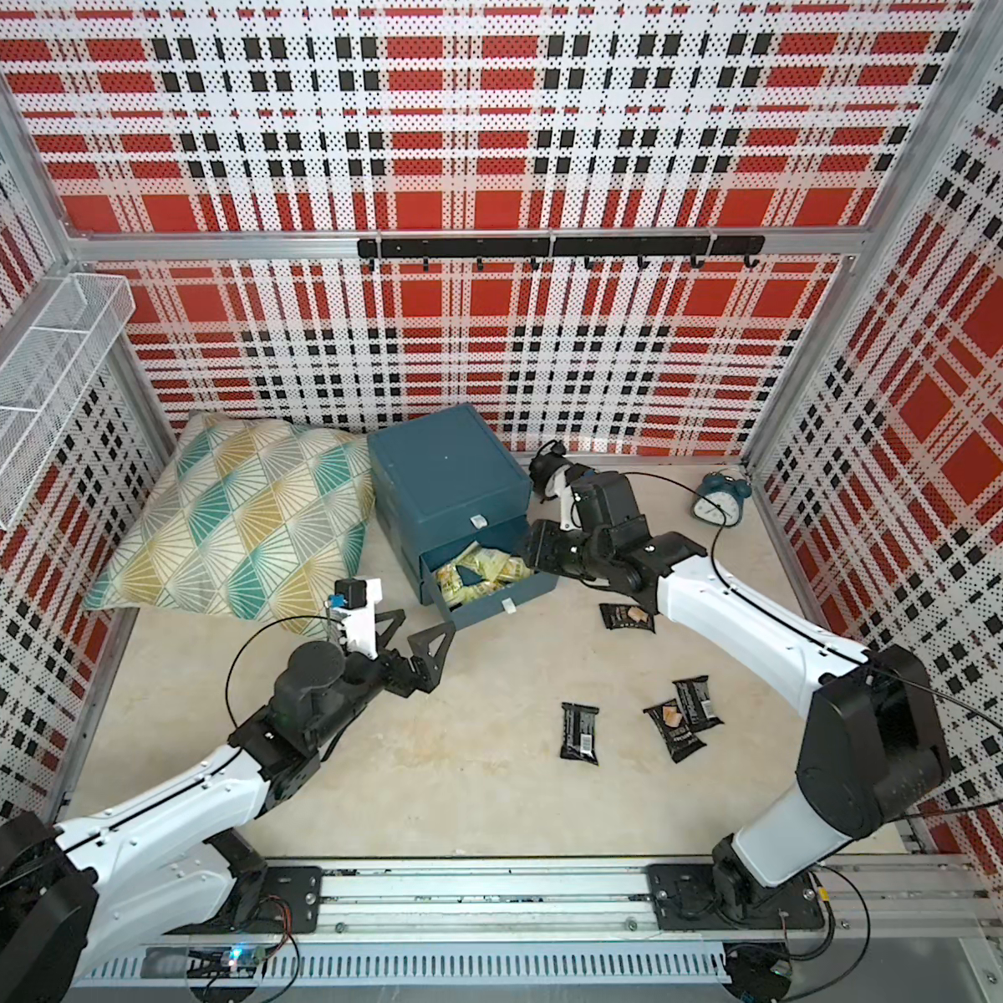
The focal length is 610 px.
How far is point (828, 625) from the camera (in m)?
1.054
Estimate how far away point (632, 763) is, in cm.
86.3
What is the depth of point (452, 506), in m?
0.878
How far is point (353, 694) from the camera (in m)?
0.679
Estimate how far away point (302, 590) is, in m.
0.905
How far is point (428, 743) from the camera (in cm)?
88.2
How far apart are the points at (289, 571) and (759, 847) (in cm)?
67.1
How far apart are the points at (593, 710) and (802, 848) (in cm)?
35.7
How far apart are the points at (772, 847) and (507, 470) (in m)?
0.558
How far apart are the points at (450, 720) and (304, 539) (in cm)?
34.8
